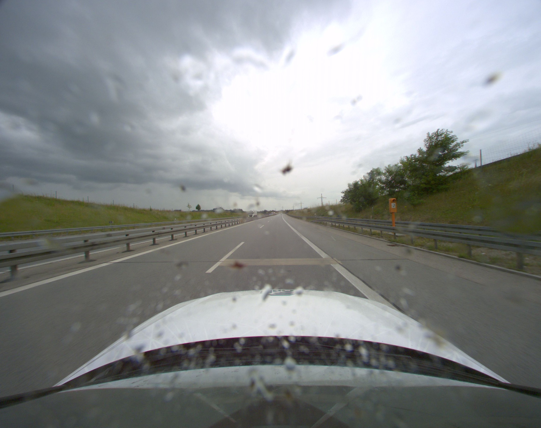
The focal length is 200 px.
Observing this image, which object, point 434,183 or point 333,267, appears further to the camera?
point 434,183

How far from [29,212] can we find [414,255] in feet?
114

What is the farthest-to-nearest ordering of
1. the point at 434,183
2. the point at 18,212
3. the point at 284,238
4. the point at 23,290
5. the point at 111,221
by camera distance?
1. the point at 111,221
2. the point at 18,212
3. the point at 434,183
4. the point at 284,238
5. the point at 23,290

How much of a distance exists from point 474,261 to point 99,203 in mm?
46230

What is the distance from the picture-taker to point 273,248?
898cm

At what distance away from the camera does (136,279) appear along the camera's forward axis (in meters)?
4.87

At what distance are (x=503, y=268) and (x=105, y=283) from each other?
31.8 ft

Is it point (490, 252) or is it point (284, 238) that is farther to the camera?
point (284, 238)

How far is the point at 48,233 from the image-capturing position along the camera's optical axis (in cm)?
1936

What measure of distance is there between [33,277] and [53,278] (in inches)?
39.3

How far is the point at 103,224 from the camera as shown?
2732 cm

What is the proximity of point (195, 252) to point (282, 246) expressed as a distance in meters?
3.81

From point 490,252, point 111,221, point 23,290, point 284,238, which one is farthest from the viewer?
point 111,221

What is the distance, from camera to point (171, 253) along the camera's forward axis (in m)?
8.25

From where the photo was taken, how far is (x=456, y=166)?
52.9ft

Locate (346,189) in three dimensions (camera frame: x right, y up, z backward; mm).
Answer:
(10850, 3402, -30251)

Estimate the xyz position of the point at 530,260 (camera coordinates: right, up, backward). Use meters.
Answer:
(7.00, -1.28, -5.52)

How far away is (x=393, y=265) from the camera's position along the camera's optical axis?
19.1ft

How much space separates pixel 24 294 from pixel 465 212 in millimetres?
16966

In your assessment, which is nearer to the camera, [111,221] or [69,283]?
[69,283]

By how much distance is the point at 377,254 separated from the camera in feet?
24.6

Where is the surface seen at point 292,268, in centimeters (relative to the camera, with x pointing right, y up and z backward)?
(51, -154, -567)

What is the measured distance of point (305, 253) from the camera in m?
7.83
